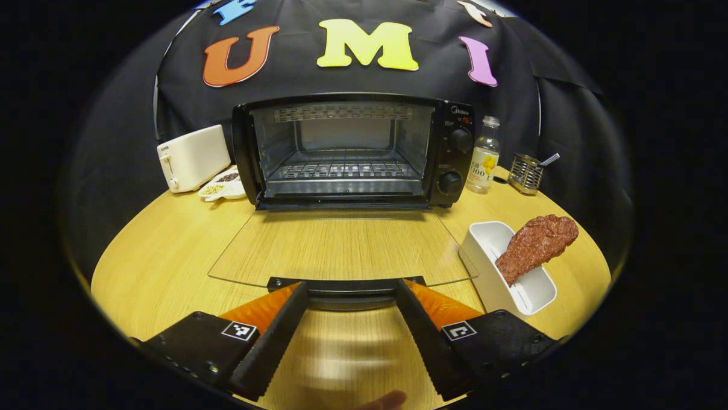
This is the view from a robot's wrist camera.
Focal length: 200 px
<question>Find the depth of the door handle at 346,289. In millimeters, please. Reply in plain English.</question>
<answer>It's about 146 millimeters away.</answer>
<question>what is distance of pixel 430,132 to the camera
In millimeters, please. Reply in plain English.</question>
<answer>It's about 234 millimeters away.</answer>
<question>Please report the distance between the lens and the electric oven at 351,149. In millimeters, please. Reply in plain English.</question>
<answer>It's about 445 millimeters away.</answer>
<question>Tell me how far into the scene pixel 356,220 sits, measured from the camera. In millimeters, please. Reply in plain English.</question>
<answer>It's 283 millimeters away.</answer>
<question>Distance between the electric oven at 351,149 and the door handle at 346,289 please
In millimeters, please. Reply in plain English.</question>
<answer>Around 377 millimeters, point to point.</answer>
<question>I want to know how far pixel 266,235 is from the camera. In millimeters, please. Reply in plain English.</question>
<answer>About 242 millimeters from the camera.</answer>
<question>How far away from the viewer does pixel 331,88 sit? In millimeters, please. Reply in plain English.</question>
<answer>The depth is 493 millimeters.</answer>
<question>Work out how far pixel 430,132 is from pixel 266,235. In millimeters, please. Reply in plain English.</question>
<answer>Around 279 millimeters.</answer>
